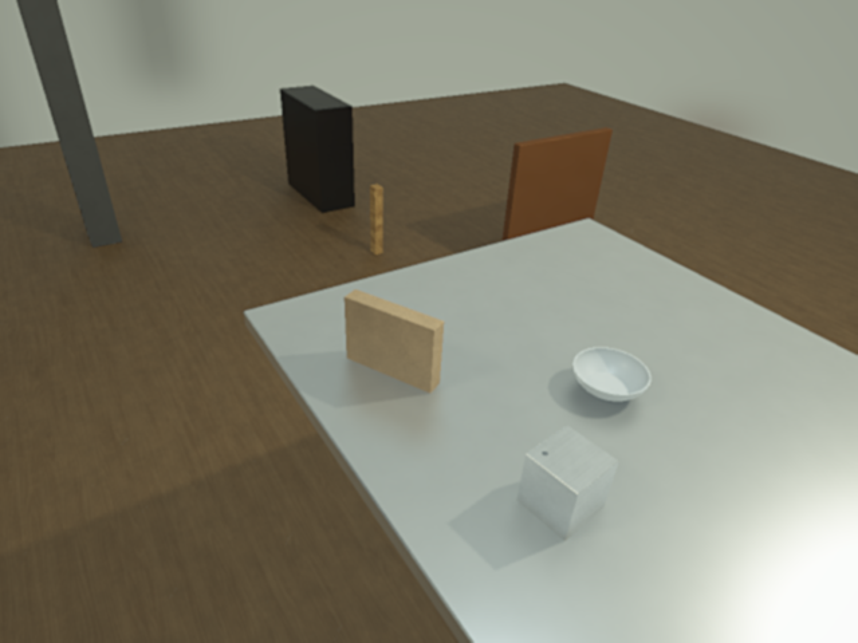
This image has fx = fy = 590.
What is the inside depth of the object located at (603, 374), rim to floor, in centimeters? About 3 cm.
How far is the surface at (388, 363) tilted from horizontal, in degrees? About 90 degrees.
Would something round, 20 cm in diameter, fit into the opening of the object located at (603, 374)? No.
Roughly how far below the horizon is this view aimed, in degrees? About 34 degrees.
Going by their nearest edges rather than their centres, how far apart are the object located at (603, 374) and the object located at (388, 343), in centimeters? About 19 cm.
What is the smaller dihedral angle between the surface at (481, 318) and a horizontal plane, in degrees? About 0 degrees.
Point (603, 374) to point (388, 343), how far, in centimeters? About 32 cm.
